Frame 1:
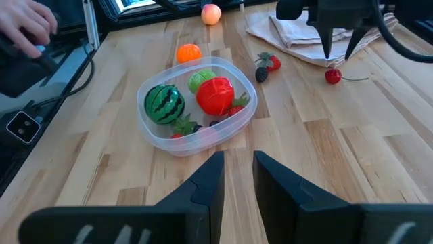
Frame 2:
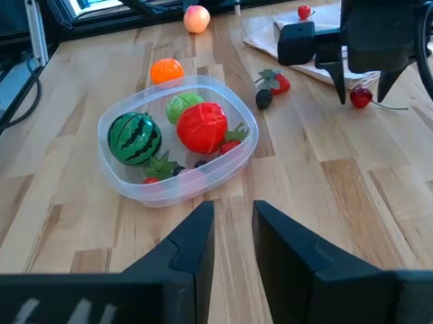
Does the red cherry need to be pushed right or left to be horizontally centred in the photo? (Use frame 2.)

left

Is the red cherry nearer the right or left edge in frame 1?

right

